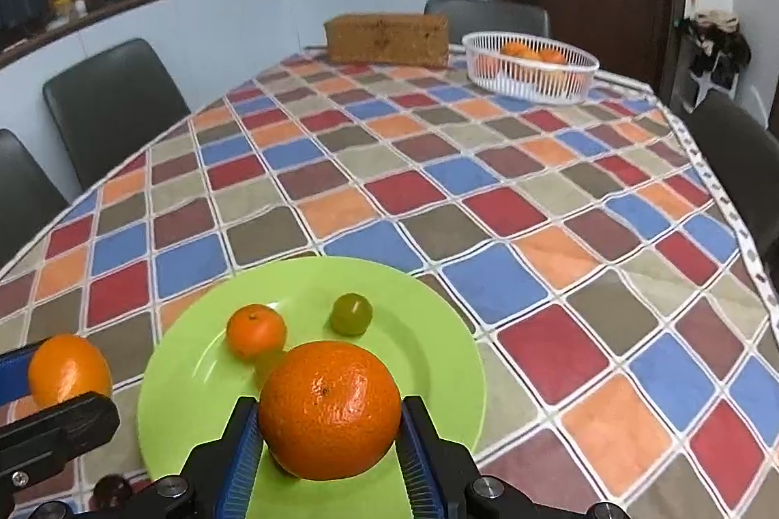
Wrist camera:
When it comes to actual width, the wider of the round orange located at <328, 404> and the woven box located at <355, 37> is the woven box.
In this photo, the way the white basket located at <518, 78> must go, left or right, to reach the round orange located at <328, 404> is left.
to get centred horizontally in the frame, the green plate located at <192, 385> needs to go right.
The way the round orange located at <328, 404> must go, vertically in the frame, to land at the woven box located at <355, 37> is up.
